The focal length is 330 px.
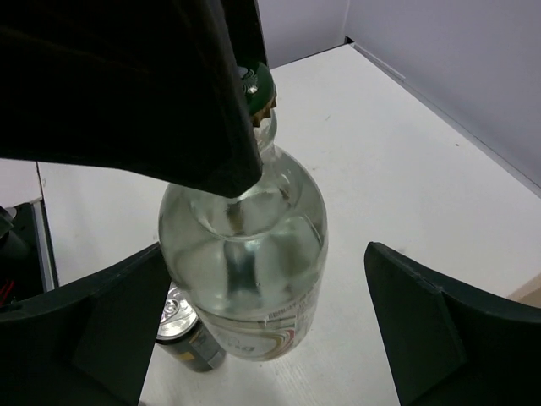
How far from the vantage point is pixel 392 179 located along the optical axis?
0.539 meters

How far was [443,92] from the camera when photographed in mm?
641

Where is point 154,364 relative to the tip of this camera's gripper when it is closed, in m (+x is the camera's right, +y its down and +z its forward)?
(-0.132, 0.168, 0.235)

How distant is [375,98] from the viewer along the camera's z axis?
2.163 feet

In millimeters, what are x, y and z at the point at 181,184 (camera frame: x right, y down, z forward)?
(-18, -3, 68)

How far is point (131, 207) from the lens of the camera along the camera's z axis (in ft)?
1.683

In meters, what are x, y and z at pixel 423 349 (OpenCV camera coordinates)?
(0.043, 0.041, 0.092)

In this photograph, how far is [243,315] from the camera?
100 mm

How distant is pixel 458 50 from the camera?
58.1cm

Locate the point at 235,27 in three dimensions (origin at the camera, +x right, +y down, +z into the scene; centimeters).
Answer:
(-0.7, -4.0, 7.5)

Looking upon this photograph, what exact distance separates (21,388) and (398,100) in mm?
709

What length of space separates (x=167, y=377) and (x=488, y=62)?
663 millimetres

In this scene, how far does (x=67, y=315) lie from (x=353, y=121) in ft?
2.005

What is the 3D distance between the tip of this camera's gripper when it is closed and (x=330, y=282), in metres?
0.313

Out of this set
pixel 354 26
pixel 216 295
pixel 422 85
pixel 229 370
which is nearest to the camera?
pixel 216 295

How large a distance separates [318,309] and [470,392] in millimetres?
361

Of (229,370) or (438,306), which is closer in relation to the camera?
(438,306)

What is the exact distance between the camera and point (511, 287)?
1.415 feet

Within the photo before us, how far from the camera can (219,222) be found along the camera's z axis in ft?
0.307

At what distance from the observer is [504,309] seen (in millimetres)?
73

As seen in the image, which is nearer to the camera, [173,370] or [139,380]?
[139,380]

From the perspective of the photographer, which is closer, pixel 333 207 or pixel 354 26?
pixel 333 207

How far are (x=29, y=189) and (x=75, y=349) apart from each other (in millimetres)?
572

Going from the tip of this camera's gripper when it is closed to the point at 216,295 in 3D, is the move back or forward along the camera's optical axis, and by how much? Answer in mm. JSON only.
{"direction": "back", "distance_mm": 50}

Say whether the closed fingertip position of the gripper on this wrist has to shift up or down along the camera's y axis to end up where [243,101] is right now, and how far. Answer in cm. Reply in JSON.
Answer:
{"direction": "up", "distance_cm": 3.8}

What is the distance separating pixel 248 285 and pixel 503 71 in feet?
2.039

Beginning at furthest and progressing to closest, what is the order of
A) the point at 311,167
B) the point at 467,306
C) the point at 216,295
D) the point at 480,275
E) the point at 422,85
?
1. the point at 422,85
2. the point at 311,167
3. the point at 480,275
4. the point at 216,295
5. the point at 467,306
